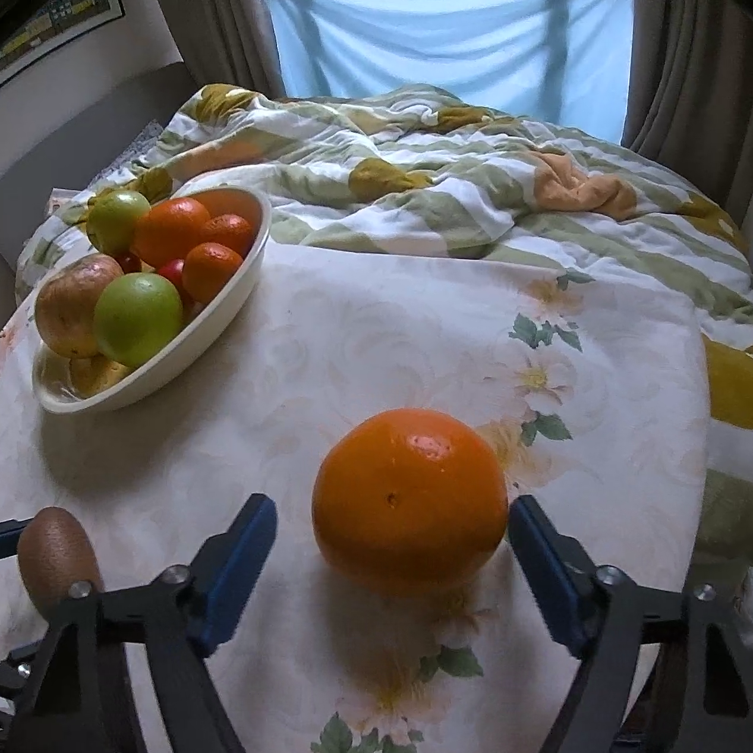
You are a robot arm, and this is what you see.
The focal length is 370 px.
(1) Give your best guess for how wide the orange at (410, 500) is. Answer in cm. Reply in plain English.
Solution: Close to 5.5 centimetres.
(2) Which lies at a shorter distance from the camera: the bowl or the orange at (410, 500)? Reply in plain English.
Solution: The orange, it seems.
